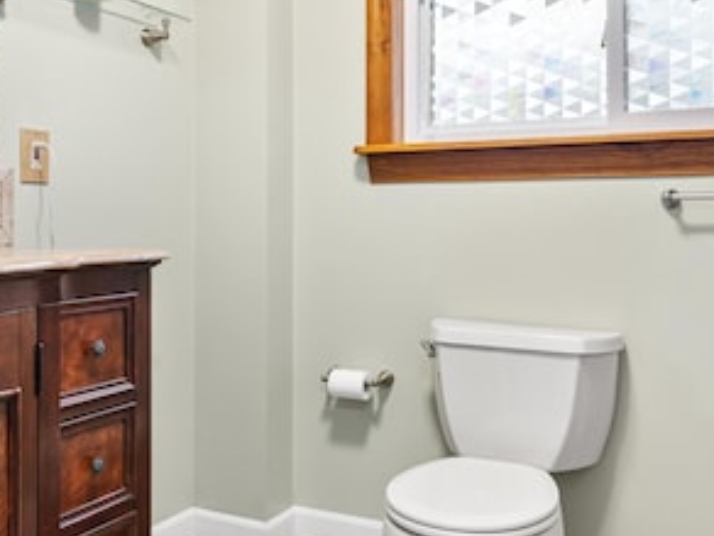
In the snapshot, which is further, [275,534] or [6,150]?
[275,534]

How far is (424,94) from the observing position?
7.93 feet

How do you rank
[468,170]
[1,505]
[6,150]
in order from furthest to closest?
[468,170]
[6,150]
[1,505]

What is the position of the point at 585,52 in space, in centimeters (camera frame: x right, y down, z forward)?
(63, -60, 222)

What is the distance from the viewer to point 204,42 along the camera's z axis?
96.7 inches

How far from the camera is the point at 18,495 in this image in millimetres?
1336

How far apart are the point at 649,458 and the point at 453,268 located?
0.71 metres

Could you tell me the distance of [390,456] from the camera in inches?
95.3

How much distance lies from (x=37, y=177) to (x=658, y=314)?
5.28ft

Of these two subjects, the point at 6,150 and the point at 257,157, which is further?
the point at 257,157

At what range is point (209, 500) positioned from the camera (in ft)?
8.25

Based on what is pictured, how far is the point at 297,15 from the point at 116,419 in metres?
1.44

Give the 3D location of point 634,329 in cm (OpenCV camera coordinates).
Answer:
(72, 16, 211)

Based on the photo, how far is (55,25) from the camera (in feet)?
6.57

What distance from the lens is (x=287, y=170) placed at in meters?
2.48

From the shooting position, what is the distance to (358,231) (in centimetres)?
244

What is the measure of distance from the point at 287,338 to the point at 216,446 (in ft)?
1.30

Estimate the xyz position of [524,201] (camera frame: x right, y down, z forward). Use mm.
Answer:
(459, -184, 2209)

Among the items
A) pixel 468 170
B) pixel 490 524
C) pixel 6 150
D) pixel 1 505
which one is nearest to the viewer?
pixel 1 505

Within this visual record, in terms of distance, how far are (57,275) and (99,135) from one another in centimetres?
86

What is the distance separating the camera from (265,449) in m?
2.42

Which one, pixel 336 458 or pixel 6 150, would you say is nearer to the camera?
pixel 6 150

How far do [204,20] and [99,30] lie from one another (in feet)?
1.33
